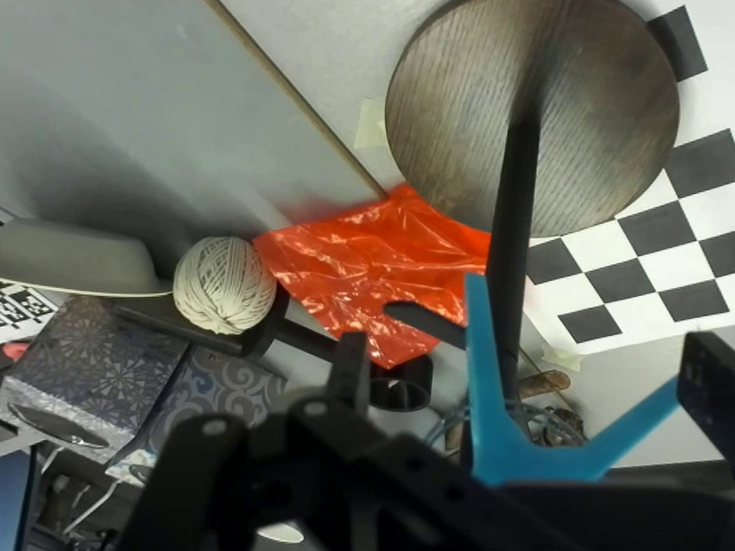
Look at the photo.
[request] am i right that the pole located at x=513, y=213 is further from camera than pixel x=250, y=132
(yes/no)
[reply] no
